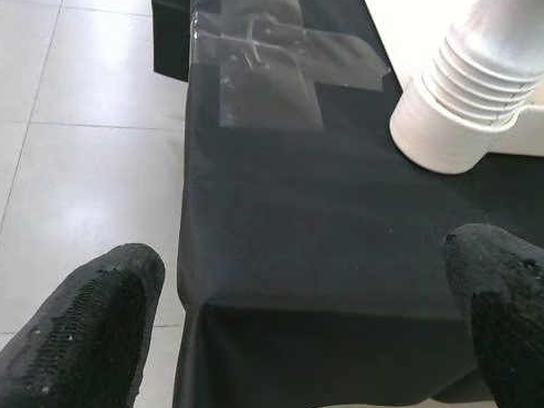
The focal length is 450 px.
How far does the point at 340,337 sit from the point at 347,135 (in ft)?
0.409

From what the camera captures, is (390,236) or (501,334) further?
(390,236)

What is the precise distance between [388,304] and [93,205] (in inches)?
33.40

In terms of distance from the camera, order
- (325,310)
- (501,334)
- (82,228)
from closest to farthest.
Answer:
(501,334)
(325,310)
(82,228)

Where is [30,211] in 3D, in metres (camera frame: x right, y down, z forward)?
(-0.484, 0.016, 0.905)

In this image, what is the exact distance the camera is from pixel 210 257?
0.212 m

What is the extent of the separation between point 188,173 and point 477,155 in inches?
6.51

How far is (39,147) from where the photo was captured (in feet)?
3.282

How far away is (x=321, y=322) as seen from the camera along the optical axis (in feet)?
0.693

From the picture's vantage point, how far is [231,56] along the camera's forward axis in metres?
0.310

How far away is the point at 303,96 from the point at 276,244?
11.9cm

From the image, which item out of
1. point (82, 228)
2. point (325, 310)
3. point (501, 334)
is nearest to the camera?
point (501, 334)

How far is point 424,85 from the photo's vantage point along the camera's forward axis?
24.7cm

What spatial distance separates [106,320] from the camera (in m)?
0.072

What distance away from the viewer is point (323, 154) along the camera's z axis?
0.266 m

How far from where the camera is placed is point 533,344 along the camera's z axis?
0.221 feet

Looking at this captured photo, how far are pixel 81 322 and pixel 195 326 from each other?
0.139m

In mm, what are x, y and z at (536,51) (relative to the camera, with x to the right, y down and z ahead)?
(121, -69, 204)

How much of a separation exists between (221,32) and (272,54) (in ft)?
0.136

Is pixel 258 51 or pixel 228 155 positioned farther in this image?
pixel 258 51

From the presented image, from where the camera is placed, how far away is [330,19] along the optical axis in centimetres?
36.3

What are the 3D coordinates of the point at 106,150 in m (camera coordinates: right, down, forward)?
(-0.378, -0.121, 1.038)

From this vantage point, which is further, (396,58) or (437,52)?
(396,58)
